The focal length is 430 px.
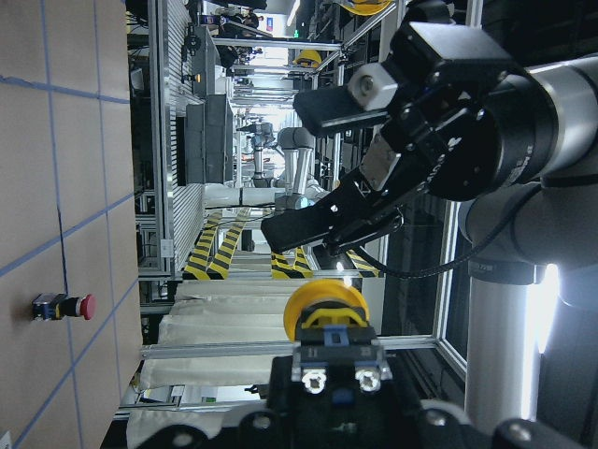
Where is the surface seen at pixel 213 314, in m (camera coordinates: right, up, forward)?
(-0.579, -0.582, 2.847)

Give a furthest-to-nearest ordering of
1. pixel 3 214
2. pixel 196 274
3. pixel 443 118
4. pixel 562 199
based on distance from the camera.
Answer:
1. pixel 196 274
2. pixel 3 214
3. pixel 562 199
4. pixel 443 118

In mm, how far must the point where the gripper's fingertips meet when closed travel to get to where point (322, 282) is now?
62

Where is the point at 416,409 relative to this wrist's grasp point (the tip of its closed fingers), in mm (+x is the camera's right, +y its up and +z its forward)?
(17, 11, -50)

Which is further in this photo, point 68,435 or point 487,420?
point 68,435

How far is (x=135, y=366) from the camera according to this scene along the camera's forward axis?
1.199 meters

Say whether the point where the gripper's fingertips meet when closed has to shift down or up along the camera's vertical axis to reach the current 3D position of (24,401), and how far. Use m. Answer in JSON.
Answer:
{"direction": "down", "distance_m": 0.191}

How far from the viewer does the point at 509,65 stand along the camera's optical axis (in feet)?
0.741

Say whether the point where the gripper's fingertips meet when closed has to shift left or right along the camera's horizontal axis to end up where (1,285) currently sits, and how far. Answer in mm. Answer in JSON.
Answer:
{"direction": "left", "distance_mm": 397}

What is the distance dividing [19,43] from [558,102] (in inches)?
25.77

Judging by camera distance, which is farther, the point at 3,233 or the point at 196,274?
the point at 196,274

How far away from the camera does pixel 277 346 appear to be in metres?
1.281

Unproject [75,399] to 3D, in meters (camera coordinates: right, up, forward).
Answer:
(-0.413, -0.316, 0.788)

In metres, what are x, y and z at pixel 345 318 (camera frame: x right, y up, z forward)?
(0.018, -0.038, 0.178)

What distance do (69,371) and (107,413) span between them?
26.9 cm

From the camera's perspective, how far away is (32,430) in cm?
62.9

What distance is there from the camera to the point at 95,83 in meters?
0.882

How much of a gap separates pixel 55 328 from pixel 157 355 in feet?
1.922

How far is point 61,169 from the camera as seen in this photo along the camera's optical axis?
0.725 metres

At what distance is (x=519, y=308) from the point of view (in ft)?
1.491

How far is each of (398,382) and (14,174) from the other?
2.055ft

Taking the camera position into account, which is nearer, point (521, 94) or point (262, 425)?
point (262, 425)

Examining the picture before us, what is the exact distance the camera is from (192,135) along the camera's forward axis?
1.865 meters

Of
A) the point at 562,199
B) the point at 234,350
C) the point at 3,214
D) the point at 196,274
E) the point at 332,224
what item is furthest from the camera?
the point at 196,274

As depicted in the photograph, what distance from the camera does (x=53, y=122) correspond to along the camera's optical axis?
27.39 inches

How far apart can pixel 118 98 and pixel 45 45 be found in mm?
374

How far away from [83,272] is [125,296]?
0.294 meters
